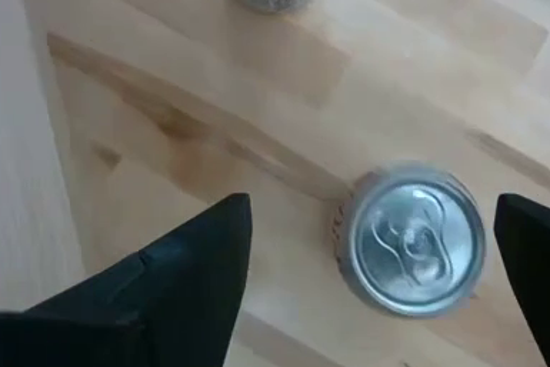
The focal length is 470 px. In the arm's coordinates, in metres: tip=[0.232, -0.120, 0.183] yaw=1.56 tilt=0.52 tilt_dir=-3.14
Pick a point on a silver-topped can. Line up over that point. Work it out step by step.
Silver-topped can: at (415, 240)
Going straight down, the gripper lands at: (370, 215)
Offset right in the image: about 0.017 m
Offset up in the image: about -0.010 m
Image right, in the arm's axes = (cos(yaw), sin(yaw)) = (cos(1.56), sin(1.56)) = (0.011, 1.000)
Image up, in the arm's axes = (-sin(yaw), cos(yaw)) = (-1.000, 0.011)
Move = offset right * image right + offset up * image up = 0.017 * (0.011, 1.000) + (-0.010) * (-1.000, 0.011) = (0.010, 0.017) m
Goal = tip + move = (0.232, -0.120) + (0.010, 0.017) = (0.242, -0.103) m
Length of the move = sqrt(0.010^2 + 0.017^2) = 0.01972 m
Lined up already (within 0.02 m)? 0.01972 < 0.02, so yes
